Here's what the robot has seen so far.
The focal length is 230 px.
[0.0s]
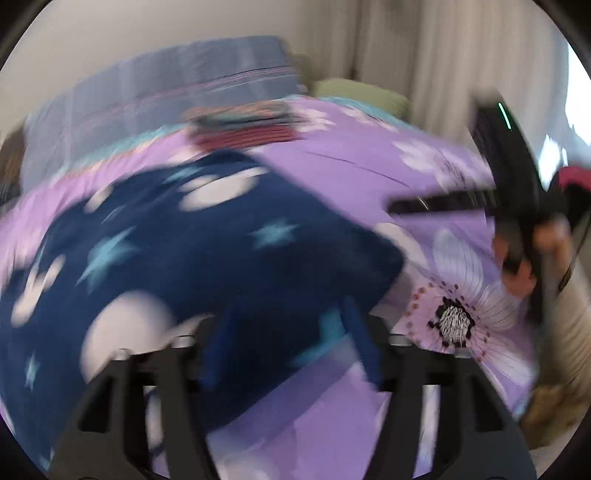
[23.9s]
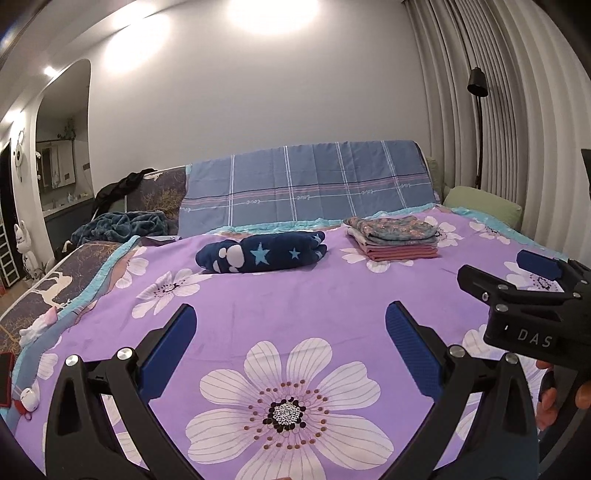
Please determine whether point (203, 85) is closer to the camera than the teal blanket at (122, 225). No.
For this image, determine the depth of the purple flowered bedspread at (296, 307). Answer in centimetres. 42.4 centimeters.
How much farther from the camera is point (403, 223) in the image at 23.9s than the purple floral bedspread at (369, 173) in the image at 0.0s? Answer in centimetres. 30.7 centimeters.
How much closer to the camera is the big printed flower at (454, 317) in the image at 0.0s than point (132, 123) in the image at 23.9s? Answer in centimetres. 105.9 centimeters.
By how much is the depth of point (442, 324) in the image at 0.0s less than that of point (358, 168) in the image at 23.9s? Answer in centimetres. 108.0 centimeters.
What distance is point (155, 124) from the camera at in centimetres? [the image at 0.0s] 72.7 centimeters.
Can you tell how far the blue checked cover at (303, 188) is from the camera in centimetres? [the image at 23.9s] 117.7 centimeters.
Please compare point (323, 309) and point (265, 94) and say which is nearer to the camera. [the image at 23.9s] Point (323, 309).
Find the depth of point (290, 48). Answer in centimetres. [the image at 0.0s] 121.8 centimeters.
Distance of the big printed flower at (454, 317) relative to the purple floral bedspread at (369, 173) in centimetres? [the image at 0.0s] 23.1 centimeters.
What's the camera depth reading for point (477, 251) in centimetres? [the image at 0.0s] 21.8 centimeters.
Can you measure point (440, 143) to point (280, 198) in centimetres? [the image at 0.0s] 57.9 centimeters.
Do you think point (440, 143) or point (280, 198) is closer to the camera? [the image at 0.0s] Point (280, 198).
